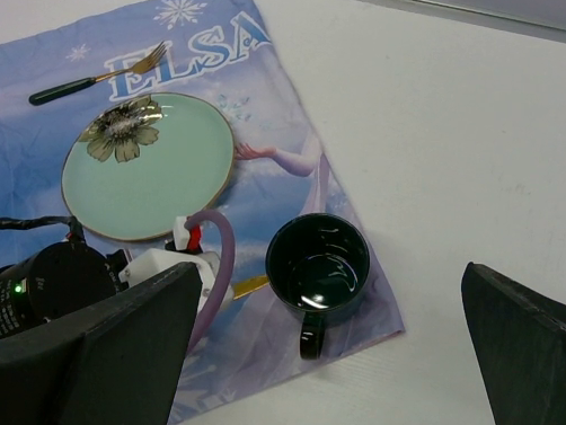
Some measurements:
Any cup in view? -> Yes.
